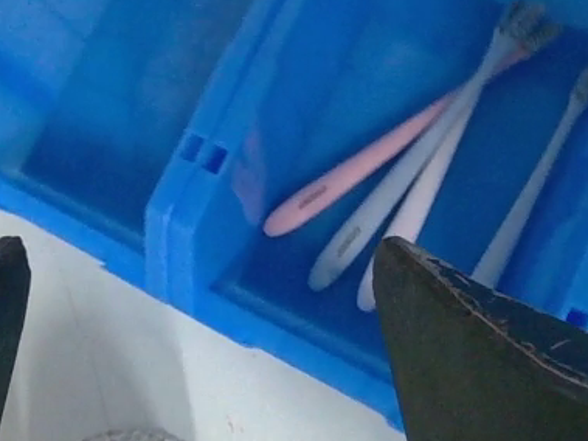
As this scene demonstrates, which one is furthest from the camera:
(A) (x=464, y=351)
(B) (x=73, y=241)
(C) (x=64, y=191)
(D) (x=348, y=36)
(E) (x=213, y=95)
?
(C) (x=64, y=191)

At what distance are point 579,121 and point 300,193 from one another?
14.1cm

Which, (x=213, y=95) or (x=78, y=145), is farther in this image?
(x=78, y=145)

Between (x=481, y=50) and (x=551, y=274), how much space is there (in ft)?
0.460

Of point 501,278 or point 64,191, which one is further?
point 64,191

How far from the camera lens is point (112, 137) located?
382 mm

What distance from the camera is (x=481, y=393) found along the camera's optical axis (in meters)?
0.100

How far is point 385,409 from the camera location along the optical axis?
0.298 meters

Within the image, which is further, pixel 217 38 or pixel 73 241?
pixel 217 38

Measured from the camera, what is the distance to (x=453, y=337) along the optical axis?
0.110 metres

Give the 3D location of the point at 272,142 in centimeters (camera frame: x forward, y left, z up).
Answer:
(30.9, 1.1, 3.6)

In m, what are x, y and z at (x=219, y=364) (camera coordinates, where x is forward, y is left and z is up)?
(0.361, 0.041, -0.076)

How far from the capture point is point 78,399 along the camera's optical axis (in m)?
0.366

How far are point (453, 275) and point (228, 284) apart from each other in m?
0.230

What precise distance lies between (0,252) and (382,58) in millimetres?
284

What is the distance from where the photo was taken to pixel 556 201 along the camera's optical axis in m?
0.329

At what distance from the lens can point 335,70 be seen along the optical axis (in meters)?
0.360

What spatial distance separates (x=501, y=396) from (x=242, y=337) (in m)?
0.221

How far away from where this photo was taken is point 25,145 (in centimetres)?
38.0

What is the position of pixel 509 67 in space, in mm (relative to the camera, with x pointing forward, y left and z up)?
(359, -110, 80)

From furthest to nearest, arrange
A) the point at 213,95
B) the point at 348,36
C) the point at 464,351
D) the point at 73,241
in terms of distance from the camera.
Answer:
the point at 348,36 → the point at 73,241 → the point at 213,95 → the point at 464,351

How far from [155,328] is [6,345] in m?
0.240

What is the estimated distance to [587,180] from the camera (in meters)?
0.294
